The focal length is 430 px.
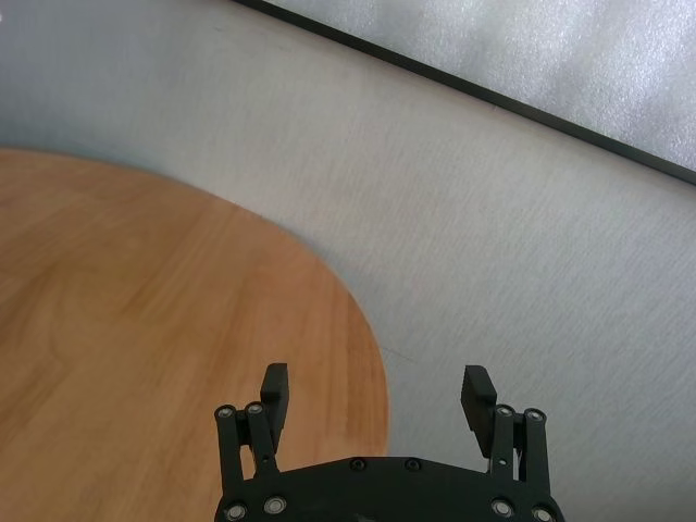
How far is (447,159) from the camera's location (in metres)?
0.500

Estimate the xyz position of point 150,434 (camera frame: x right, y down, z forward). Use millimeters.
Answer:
(-124, 107, 268)

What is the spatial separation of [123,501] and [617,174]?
0.523 metres

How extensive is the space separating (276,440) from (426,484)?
56 mm

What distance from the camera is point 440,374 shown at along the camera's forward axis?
0.616 meters

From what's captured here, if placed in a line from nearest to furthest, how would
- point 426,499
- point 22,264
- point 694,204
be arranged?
point 426,499 < point 22,264 < point 694,204

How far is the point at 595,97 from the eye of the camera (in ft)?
1.372

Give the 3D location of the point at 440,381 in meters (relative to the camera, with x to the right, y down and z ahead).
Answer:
(0.135, 0.170, 0.620)

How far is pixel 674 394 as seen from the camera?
1.768ft

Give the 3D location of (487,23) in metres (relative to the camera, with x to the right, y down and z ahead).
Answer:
(0.137, -0.235, 0.417)

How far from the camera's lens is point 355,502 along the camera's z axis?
103 millimetres

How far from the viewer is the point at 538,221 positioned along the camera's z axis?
50.0 cm

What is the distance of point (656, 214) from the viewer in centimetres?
46.4

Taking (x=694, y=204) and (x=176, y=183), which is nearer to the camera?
(x=694, y=204)

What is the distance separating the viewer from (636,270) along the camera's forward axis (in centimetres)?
49.2

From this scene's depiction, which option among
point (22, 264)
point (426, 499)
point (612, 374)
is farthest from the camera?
point (612, 374)

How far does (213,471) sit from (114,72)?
0.537 meters

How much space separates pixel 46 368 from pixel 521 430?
0.296m

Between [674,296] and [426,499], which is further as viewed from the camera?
[674,296]

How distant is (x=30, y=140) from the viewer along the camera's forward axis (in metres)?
0.638

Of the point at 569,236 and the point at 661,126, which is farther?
the point at 569,236

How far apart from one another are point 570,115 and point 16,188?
1.905 feet

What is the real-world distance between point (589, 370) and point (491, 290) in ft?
0.555
